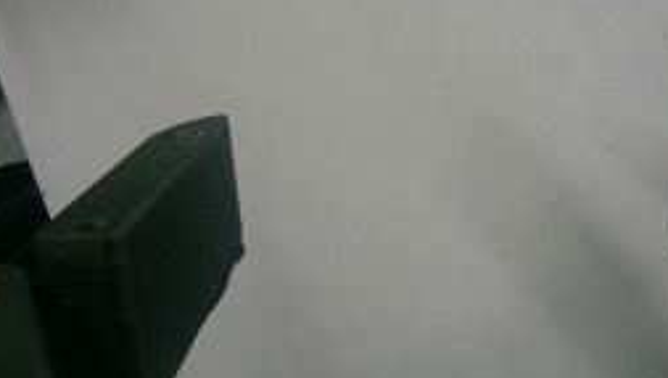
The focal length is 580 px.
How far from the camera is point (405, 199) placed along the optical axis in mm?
165

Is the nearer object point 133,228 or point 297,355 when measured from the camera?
point 133,228

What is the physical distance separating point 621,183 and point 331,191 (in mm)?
84

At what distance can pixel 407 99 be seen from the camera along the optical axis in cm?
17.9

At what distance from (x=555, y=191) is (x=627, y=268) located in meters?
0.027

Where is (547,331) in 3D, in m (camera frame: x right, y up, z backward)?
(0.051, -0.034, -0.133)

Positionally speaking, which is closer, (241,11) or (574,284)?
(574,284)

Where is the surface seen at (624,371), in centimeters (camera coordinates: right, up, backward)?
(6.5, -4.1, -12.2)

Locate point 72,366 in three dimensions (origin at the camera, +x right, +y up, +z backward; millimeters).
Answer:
(-31, -21, -76)

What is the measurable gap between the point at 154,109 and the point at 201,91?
0.83 inches

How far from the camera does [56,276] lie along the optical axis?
73mm

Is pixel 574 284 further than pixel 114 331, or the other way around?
pixel 574 284

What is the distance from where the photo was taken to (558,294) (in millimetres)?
135

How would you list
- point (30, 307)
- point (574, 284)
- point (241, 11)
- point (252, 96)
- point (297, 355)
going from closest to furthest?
point (30, 307)
point (574, 284)
point (297, 355)
point (252, 96)
point (241, 11)

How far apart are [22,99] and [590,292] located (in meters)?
0.247

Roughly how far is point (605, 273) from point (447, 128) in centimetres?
6.2

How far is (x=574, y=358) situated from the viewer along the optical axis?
12.8 centimetres

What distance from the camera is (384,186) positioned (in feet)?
0.557

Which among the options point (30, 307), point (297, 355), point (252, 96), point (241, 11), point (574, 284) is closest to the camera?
point (30, 307)

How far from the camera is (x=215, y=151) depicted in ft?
0.316

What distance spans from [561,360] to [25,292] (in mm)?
109

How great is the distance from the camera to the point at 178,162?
8.7 centimetres

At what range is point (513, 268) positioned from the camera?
0.143m
